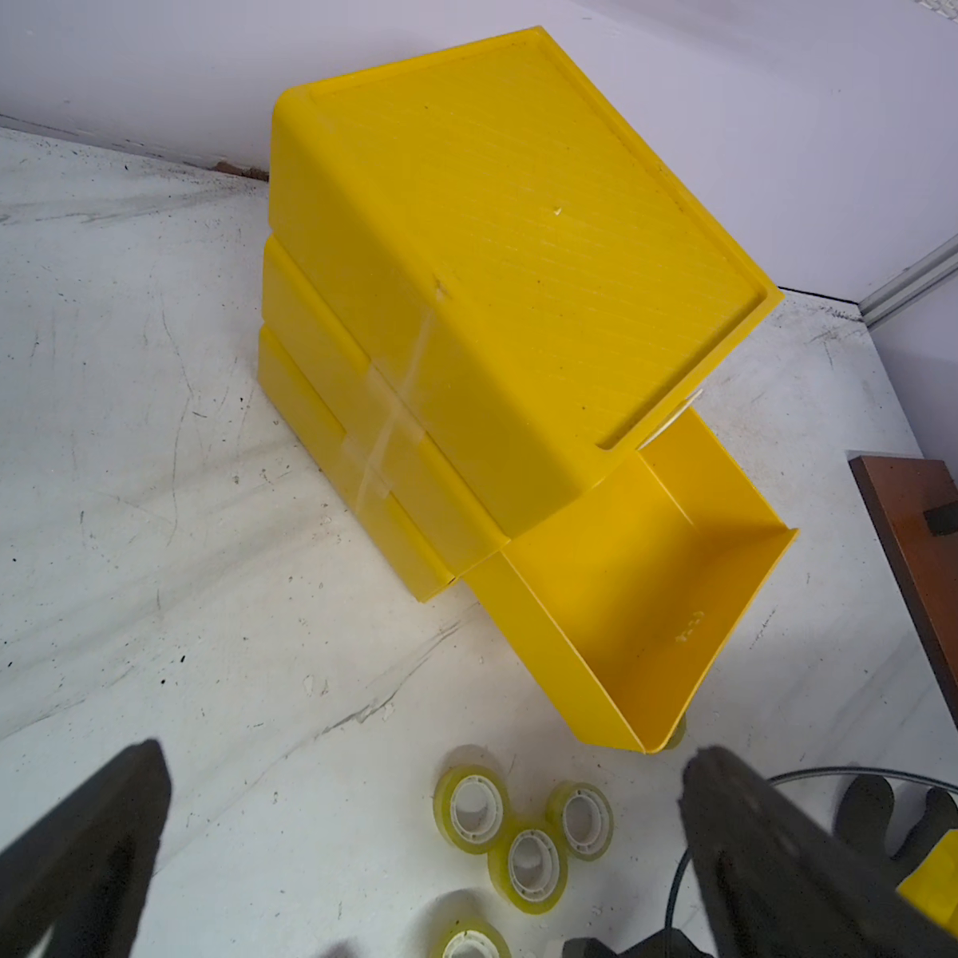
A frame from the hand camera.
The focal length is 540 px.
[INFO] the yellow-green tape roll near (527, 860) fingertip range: 0.33 metres
